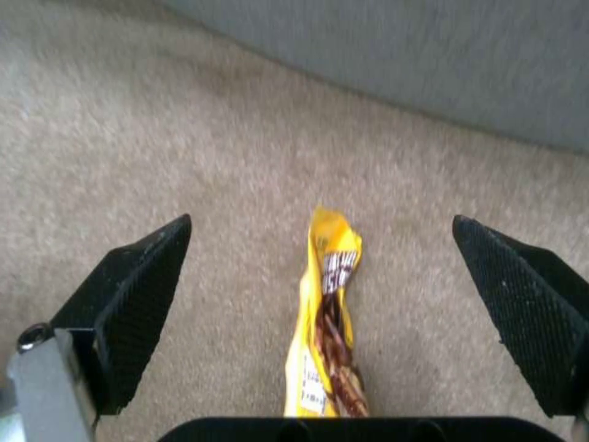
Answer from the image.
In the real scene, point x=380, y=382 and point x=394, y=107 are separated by 19 centimetres, point to point.
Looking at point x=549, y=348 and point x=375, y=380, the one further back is point x=375, y=380.
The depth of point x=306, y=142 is 28 centimetres.
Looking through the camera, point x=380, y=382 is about 24 centimetres away.
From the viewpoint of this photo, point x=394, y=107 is 29 centimetres away.
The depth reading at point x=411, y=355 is 24 centimetres.
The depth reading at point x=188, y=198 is 27 centimetres.
